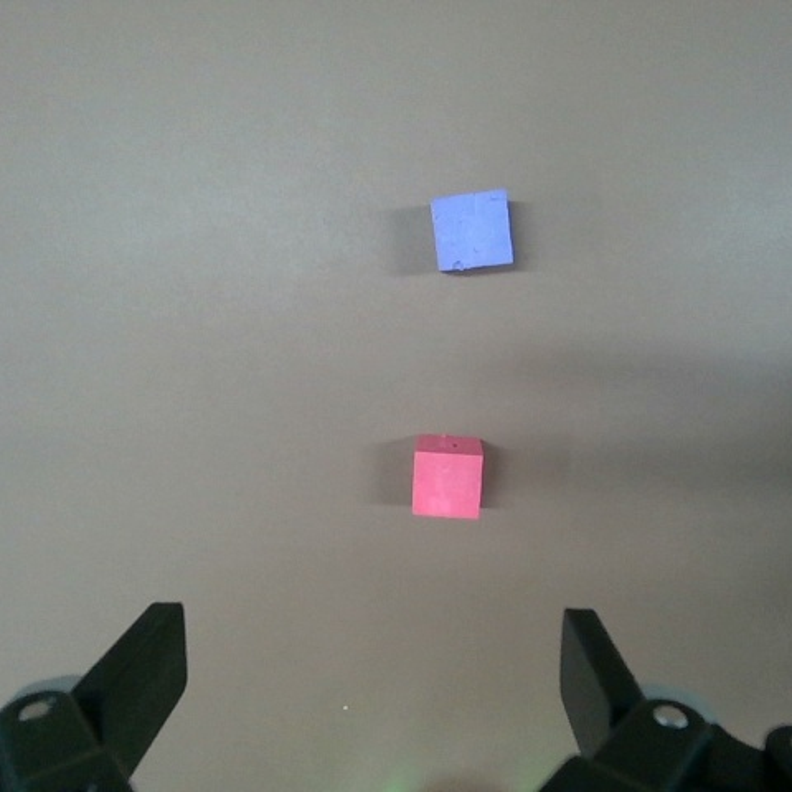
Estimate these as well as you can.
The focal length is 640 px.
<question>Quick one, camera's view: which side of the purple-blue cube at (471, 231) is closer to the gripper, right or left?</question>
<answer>Left.</answer>
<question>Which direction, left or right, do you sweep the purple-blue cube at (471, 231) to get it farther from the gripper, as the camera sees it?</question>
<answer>Right.</answer>
